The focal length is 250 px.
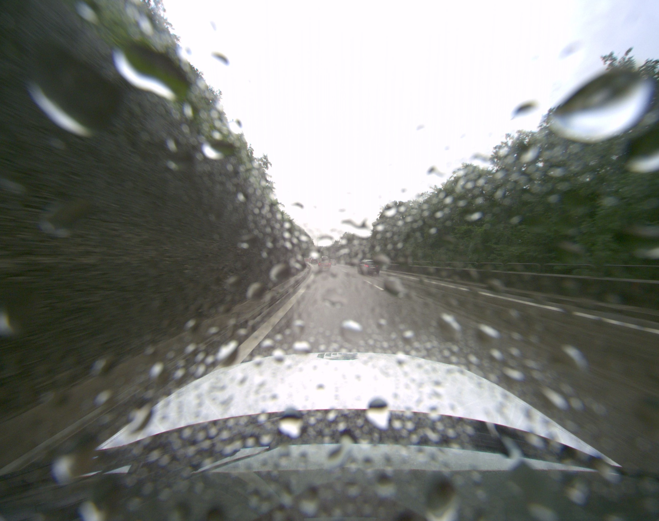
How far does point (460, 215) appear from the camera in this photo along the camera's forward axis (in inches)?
1352

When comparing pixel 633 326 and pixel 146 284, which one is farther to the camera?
pixel 633 326

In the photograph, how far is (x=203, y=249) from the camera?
6.44 m

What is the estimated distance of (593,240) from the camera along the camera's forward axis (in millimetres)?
12083

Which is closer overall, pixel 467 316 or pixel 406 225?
pixel 467 316

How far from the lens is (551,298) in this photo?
8.30 m

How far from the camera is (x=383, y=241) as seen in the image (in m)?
58.2

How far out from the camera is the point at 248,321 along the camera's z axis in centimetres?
616

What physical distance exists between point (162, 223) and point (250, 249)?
5.22m

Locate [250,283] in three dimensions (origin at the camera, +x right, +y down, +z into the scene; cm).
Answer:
(-307, 88, 905)

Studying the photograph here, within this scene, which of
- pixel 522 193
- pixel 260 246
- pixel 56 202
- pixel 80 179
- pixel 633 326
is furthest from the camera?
pixel 522 193

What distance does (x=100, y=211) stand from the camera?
12.1ft

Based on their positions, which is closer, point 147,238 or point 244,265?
point 147,238

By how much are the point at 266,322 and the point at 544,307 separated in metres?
7.94

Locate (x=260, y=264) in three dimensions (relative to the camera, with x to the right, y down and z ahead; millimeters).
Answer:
(-3302, 245, 11079)

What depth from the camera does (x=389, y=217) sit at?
6566cm

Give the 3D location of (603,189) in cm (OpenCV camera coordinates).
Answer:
(1641, -417, 1503)

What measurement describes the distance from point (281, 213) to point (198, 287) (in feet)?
58.4

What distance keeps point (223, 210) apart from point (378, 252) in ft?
164

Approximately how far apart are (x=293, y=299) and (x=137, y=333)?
20.0 feet

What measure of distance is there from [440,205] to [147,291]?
42139 millimetres

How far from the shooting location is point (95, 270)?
341 cm

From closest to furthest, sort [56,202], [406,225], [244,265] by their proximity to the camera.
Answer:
1. [56,202]
2. [244,265]
3. [406,225]
